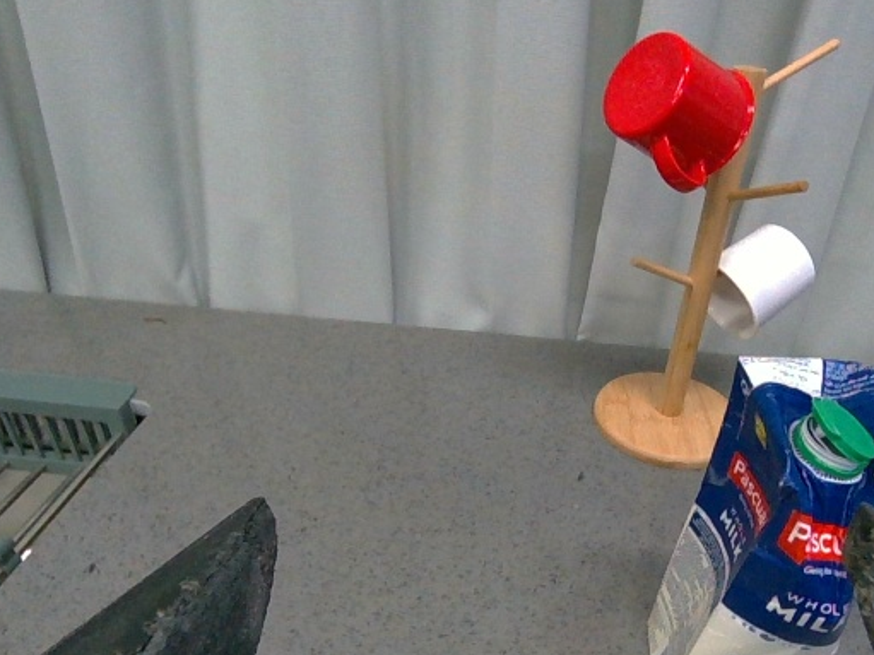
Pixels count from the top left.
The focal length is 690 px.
Can you see if the red mug located at (685,108) is left of the fingertips?
=> no
Work out how far the red mug located at (685,108) is from the camera's viewpoint. Reply in plain English.
=> The depth is 15.9 in.
